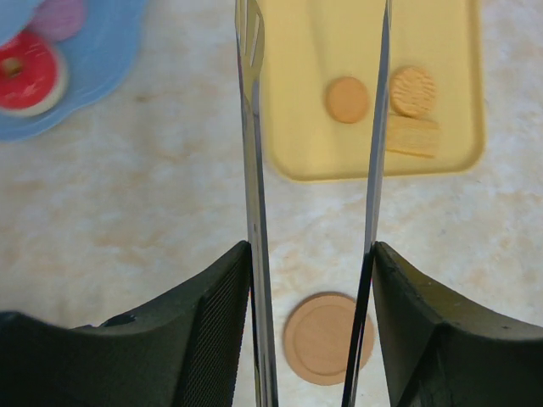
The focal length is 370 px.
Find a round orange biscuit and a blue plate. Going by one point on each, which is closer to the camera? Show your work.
Round orange biscuit: at (411, 80), depth ~ 35.4 cm
Blue plate: at (99, 51), depth ~ 31.5 cm
Comparison: 31.5 < 35.4
Answer: blue plate
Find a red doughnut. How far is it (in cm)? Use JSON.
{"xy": [16, 75], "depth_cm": 28.0}
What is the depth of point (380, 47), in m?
0.359
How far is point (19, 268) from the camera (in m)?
0.317
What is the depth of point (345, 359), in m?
0.359
